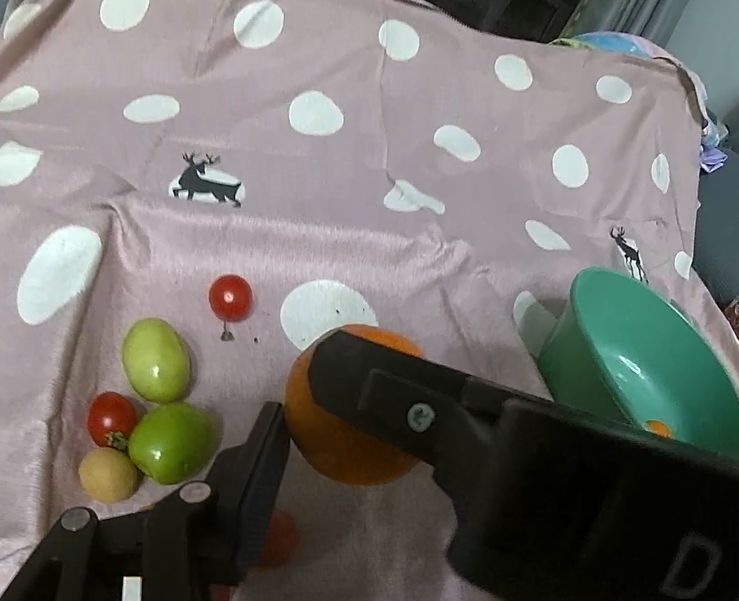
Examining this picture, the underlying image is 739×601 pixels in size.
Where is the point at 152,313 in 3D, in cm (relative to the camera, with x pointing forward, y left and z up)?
(22.7, 13.0, -0.7)

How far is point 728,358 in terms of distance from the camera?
0.508 meters

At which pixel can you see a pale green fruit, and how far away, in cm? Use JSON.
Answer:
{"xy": [155, 360], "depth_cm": 17.6}

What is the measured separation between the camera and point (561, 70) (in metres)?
0.573

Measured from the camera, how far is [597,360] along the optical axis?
0.202m

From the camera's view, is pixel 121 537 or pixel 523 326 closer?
pixel 121 537

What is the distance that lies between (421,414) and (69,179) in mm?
330

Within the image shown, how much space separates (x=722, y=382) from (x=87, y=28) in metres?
0.787

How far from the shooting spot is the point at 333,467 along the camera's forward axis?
100 millimetres

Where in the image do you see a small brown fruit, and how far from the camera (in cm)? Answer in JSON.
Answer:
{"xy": [110, 474], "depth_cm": 13.8}

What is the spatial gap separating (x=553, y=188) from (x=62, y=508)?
0.640 m

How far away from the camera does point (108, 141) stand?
1.085 ft

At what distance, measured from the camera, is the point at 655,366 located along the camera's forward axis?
0.317 meters

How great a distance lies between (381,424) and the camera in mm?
76

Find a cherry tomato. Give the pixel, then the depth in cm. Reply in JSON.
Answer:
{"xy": [230, 298], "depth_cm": 23.4}

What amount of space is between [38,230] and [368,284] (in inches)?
9.44

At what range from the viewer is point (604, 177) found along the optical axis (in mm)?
561

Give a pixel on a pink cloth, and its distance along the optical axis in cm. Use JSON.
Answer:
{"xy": [299, 243], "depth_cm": 28.6}

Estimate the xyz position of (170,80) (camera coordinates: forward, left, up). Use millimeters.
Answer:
(425, 245, 273)

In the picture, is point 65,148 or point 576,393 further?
point 65,148

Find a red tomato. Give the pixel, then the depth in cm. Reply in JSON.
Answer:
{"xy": [112, 418], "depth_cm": 15.3}
